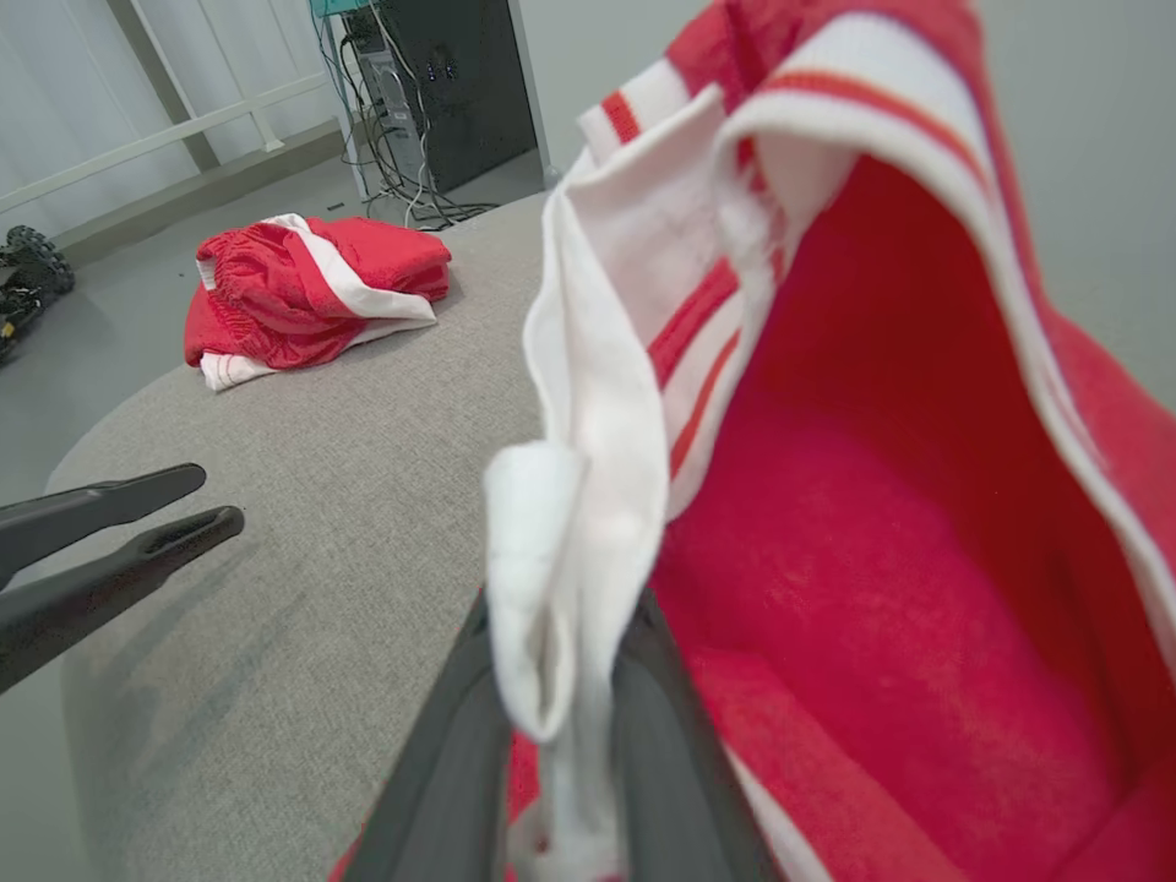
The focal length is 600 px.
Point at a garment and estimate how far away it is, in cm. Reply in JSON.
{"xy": [315, 286], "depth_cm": 31.3}
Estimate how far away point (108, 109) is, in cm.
186.1
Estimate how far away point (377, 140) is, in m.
1.61
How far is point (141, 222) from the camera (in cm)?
209.1
